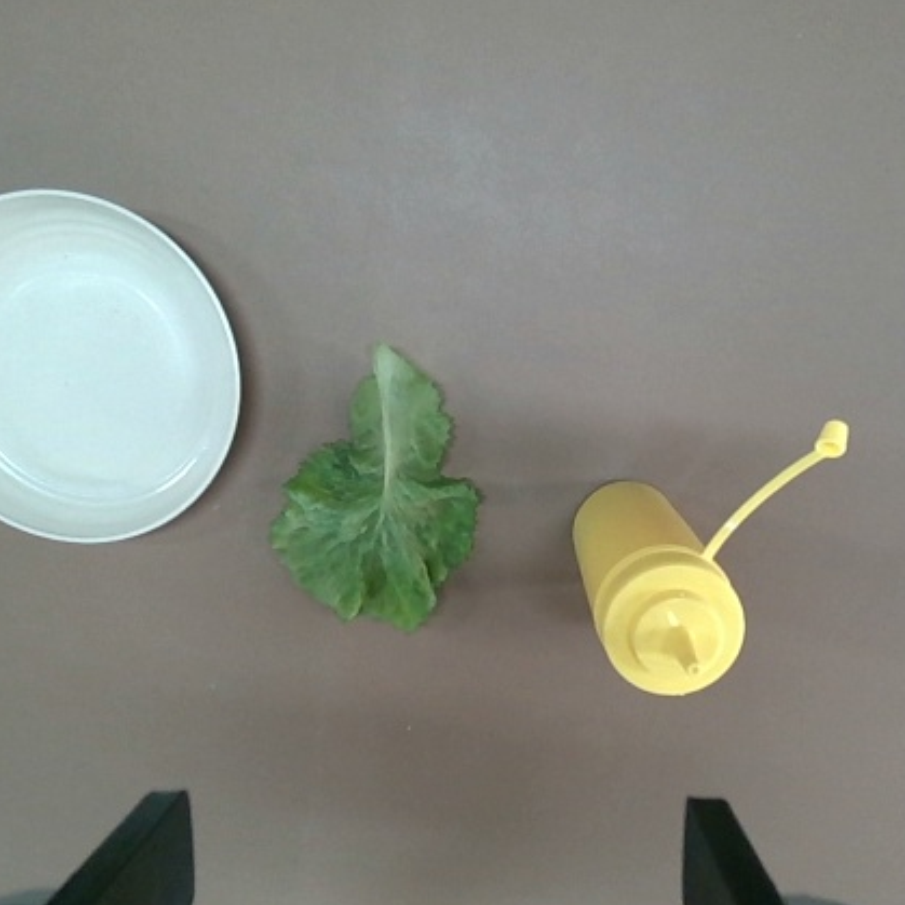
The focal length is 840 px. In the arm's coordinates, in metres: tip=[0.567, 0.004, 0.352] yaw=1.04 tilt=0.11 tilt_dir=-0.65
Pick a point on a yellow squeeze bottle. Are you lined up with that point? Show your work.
Yellow squeeze bottle: at (666, 608)
Going straight down, the gripper lands at: (485, 481)
Offset right in the picture ≈ 0.079 m
Offset up in the picture ≈ -0.021 m
Picture right, in the arm's axes = (cos(yaw), sin(yaw)) = (cos(1.04), sin(1.04)) = (0.506, 0.862)
Picture up, in the arm's axes = (-sin(yaw), cos(yaw)) = (-0.862, 0.506)
Move = offset right × picture right + offset up × picture up = 0.079 × (0.506, 0.862) + (-0.021) × (-0.862, 0.506) = (0.058, 0.057) m
New position = tip + move = (0.567, 0.004) + (0.058, 0.057) = (0.625, 0.061) m
Distance to move = √(0.058² + 0.057²) = 0.081 m
Lined up (within 0.02 m)? 0.081 ≥ 0.02, so no
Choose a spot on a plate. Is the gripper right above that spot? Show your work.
Plate: at (68, 357)
Going straight down, the gripper lands at: (485, 481)
Offset right in the picture ≈ -0.245 m
Offset up in the picture ≈ 0.079 m
Picture right, in the arm's axes = (cos(yaw), sin(yaw)) = (cos(1.04), sin(1.04)) = (0.506, 0.862)
Picture up, in the arm's axes = (-sin(yaw), cos(yaw)) = (-0.862, 0.506)
Move = offset right × picture right + offset up × picture up = -0.245 × (0.506, 0.862) + 0.079 × (-0.862, 0.506) = (-0.192, -0.171) m
New position = tip + move = (0.567, 0.004) + (-0.192, -0.171) = (0.375, -0.167) m
Distance to move = √((-0.192)² + (-0.171)²) = 0.257 m
Lined up (within 0.02 m)? 0.257 ≥ 0.02, so no
